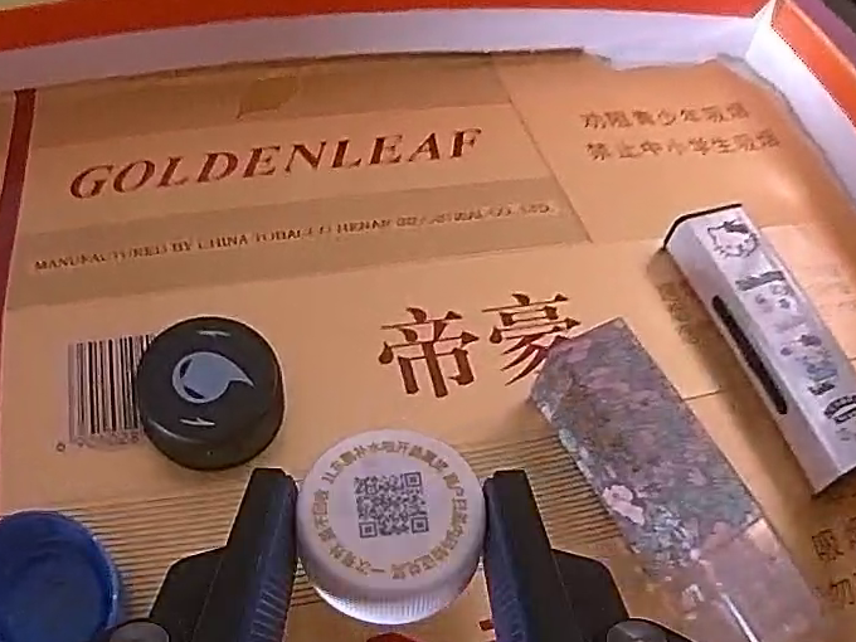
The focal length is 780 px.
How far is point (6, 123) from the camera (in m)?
0.21
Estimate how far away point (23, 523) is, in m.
0.12
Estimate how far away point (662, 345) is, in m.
0.18
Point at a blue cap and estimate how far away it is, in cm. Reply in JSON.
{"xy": [42, 584], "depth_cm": 11.9}
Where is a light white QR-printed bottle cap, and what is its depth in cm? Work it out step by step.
Position in the image: (392, 510)
Edge pixels: (390, 429), (390, 625)
Size in pixels = 625 − 429 = 196 px
Physical size ≈ 3.0 cm
Distance from the camera = focal length × physical size ÷ size in pixels = 780 × 3.0 ÷ 196 = 11.9 cm
